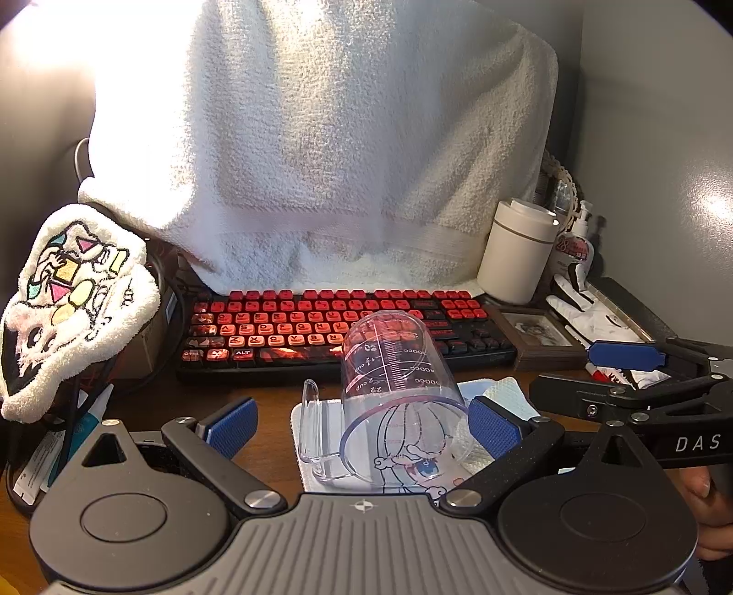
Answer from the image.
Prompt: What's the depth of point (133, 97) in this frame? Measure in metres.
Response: approx. 0.211 metres

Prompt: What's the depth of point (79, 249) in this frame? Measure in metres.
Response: approx. 0.195 metres

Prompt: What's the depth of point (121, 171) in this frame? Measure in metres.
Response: approx. 0.241 metres

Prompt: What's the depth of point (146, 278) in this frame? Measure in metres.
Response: approx. 0.203 metres

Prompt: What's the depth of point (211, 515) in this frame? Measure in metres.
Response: approx. 0.050 metres

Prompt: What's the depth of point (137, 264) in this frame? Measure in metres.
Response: approx. 0.209 metres

